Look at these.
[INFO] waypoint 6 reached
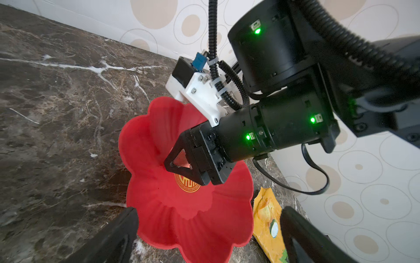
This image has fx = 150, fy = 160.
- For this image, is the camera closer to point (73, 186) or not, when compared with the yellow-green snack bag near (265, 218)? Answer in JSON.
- {"result": true}
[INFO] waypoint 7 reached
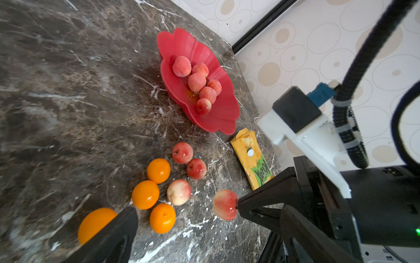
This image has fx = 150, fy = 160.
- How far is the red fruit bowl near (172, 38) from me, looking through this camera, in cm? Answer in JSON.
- {"result_cm": 31.3}
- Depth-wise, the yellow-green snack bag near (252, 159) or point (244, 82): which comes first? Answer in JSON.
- {"result": "yellow-green snack bag near (252, 159)"}
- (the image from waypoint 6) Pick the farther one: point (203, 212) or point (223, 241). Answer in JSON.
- {"result": "point (203, 212)"}
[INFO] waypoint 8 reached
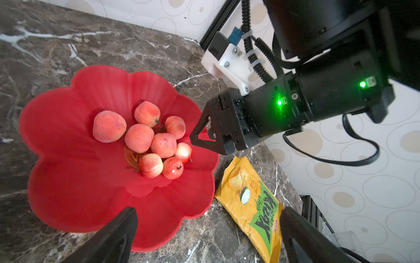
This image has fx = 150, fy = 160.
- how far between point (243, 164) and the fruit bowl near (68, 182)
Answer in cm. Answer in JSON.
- {"result_cm": 32.1}
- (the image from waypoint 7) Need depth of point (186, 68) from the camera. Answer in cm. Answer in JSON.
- {"result_cm": 32.8}
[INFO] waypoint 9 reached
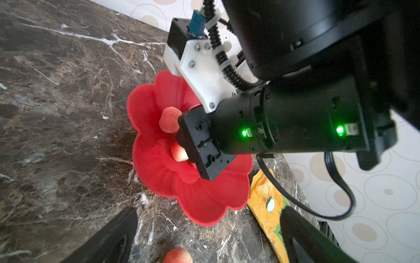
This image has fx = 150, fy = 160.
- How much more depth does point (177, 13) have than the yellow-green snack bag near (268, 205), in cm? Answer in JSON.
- {"result_cm": 7.2}
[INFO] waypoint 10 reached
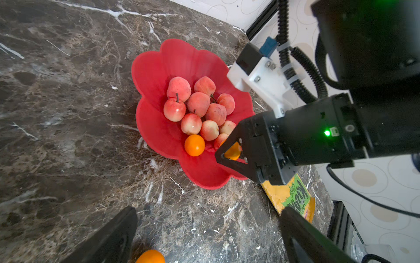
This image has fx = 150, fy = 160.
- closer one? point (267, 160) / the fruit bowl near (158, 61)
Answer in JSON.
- {"result": "point (267, 160)"}
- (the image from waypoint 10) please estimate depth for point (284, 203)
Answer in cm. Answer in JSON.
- {"result_cm": 31.6}
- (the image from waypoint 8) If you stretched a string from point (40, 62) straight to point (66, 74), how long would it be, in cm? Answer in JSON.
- {"result_cm": 3.1}
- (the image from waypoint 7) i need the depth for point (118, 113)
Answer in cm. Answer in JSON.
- {"result_cm": 22.1}
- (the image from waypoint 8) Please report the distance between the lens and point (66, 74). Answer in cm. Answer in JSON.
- {"result_cm": 23.4}
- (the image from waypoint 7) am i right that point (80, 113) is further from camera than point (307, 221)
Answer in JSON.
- {"result": true}
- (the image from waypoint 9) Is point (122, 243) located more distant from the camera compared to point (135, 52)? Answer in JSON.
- {"result": false}
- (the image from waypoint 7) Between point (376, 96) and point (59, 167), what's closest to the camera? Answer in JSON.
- {"result": "point (59, 167)"}
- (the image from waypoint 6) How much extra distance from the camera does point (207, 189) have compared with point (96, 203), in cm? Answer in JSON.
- {"result_cm": 11.4}
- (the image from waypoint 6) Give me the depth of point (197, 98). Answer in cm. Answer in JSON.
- {"result_cm": 18.9}
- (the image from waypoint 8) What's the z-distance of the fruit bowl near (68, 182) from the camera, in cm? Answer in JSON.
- {"result_cm": 15.7}
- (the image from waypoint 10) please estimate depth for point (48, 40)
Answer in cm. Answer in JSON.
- {"result_cm": 19.3}
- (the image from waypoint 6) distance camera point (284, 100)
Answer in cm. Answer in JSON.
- {"result_cm": 13.5}
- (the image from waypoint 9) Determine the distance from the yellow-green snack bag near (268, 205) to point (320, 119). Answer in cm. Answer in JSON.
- {"result_cm": 31.1}
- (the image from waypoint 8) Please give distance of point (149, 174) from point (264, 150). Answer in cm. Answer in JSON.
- {"result_cm": 42.1}
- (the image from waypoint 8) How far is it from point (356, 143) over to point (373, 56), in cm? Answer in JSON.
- {"result_cm": 50.2}
